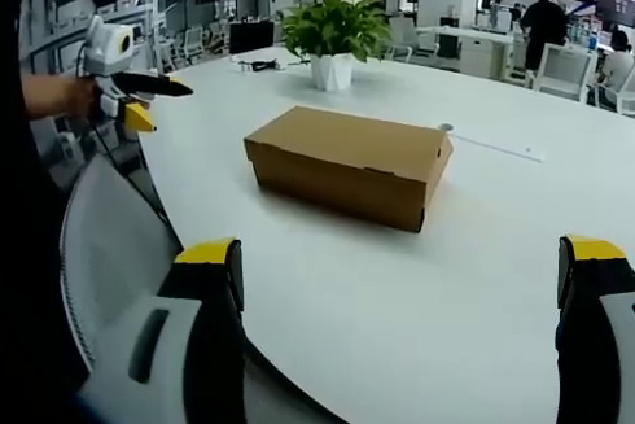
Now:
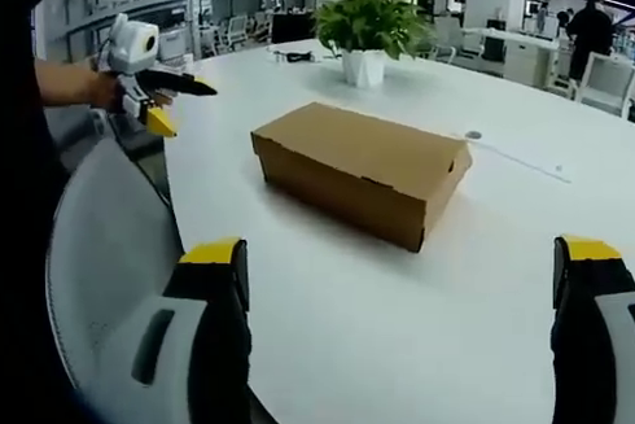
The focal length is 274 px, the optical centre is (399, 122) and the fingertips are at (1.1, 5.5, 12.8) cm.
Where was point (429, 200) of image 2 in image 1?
[427, 182]
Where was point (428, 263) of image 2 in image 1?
[427, 242]
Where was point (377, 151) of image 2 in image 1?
[370, 144]
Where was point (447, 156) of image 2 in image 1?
[435, 144]
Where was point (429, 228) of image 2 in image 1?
[427, 209]
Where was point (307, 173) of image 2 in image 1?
[301, 171]
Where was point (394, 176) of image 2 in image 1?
[391, 165]
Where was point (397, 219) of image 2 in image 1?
[396, 204]
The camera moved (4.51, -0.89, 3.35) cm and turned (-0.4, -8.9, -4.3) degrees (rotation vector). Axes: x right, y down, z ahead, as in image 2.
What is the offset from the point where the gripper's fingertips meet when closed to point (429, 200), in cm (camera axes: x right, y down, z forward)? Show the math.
Same point in image 1: (427, 182)
Lens distortion: small
With the camera's turn undone = (427, 182) rotated by (0.4, 8.9, 4.3) degrees = (466, 185)
Parallax in x = 466 - 429 = 37 px
Pixels from centre = 466 - 399 = 67 px
Depth = (focal length * move right - pixels from centre * move ahead) / parallax = (274 * 4.51 - 67 * 3.35) / 37 = (1235.74 - 224.45) / 37 = 1011.29 / 37 = 27.3 cm
Right of the camera: about 3.1 cm
Down from the camera: about 8.0 cm
Offset = (right, down, depth) - fingertips = (3.1, 8.0, 27.3) - (1.1, 5.5, 12.8) = (2.0, 2.5, 14.5) cm
Is that point where the fingertips would close? no
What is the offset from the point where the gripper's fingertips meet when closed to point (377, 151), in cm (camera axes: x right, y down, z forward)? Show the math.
Same point in image 1: (370, 144)
Lens distortion: small
With the camera's turn undone = (370, 144) rotated by (0.4, 8.9, 4.3) degrees = (411, 141)
Parallax in x = 411 - 377 = 34 px
Pixels from centre = 411 - 399 = 12 px
Depth = (focal length * move right - pixels from centre * move ahead) / parallax = (274 * 4.51 - 12 * 3.35) / 34 = (1235.74 - 40.2) / 34 = 1195.54 / 34 = 35.2 cm
Right of the camera = (x - centre x) * depth / focal length = (377 - 399) * 35.2 / 274 = -2.8 cm
Down from the camera = (y - centre y) * depth / focal length = (151 - 122) * 35.2 / 274 = 3.7 cm
Offset = (right, down, depth) - fingertips = (-2.8, 3.7, 35.2) - (1.1, 5.5, 12.8) = (-3.9, -1.8, 22.4) cm
Is that point where the fingertips would close? no
